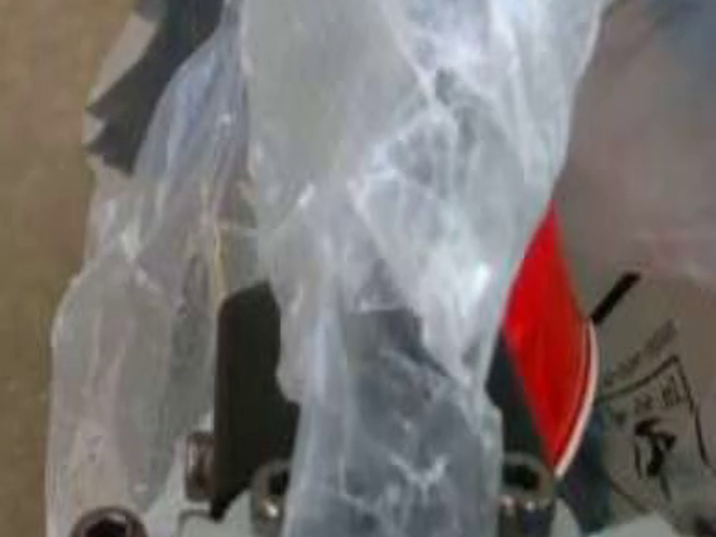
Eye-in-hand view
How far into the scene is point x=6, y=528, counting from the camera, in centimetres? Format: JSON
=> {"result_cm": 36.8}
How far into the scene is point x=240, y=362, counting from the camera, in centimetres? Format: JSON
=> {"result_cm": 12.4}
How far into the scene is point x=54, y=264, counting from the camera, in centimetres? Format: JSON
=> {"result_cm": 39.9}
How far into the scene is point x=24, y=137, counting from the camera, in centimetres? Format: JSON
=> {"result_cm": 40.4}
How far into the scene is point x=69, y=231, counting from the camera, in centimetres? Format: JSON
=> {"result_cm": 40.5}
If I drew a straight line from point x=69, y=231 to point x=54, y=264, how long would it be, in centimetres? Format: JSON
=> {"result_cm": 1.4}
dist point x=24, y=137 to point x=6, y=528, in centimetres? Format: JSON
=> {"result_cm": 13.4}
